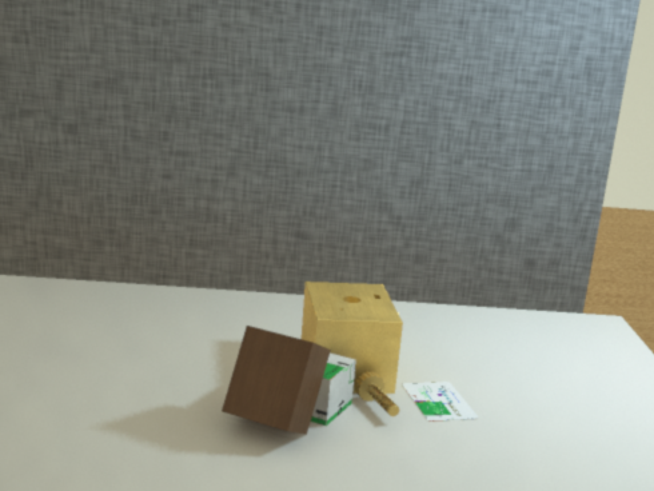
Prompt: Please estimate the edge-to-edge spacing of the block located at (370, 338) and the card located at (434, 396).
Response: Roughly 12 millimeters.

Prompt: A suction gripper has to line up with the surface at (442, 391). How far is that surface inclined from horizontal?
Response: Roughly 0 deg.

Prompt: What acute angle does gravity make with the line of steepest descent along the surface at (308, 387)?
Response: Roughly 0 deg.

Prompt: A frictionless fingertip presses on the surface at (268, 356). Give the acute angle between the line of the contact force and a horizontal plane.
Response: Roughly 28 deg.

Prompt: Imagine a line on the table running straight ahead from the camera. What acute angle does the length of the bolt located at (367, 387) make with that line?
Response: Roughly 23 deg.

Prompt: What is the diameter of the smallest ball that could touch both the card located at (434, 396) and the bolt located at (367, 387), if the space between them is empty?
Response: Roughly 33 millimeters.

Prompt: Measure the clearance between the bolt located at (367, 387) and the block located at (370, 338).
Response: Roughly 5 millimeters.

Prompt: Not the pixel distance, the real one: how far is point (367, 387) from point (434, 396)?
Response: Roughly 76 millimeters.

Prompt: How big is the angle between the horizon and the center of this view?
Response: Roughly 17 deg.

